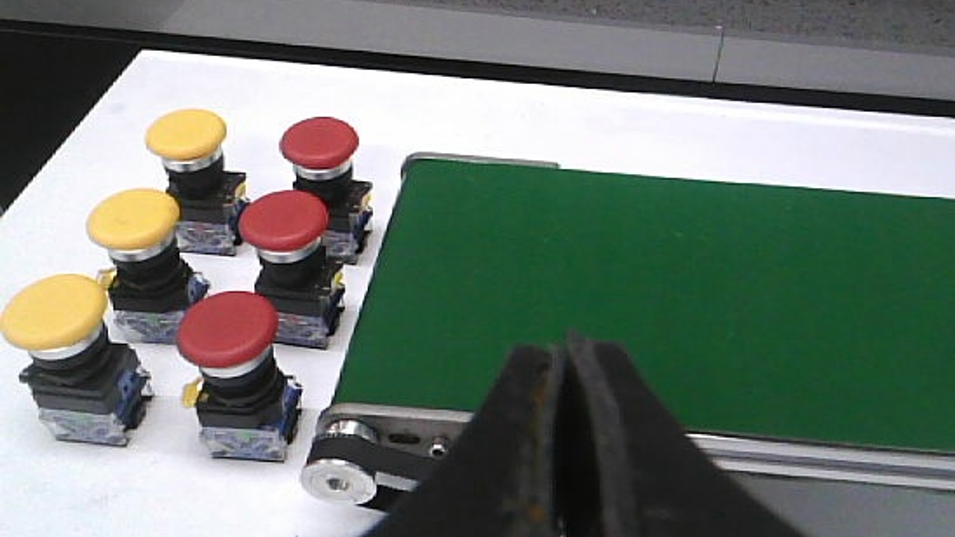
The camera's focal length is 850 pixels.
Query: Should a planner that only sees the right half of the picture be able to grasp the yellow button @ column 56, row 312?
Result: No.
Query: With x increasing toward the image's left edge, which of the yellow button @ column 56, row 312 or the red button @ column 227, row 328 has the smaller x?
Result: The red button.
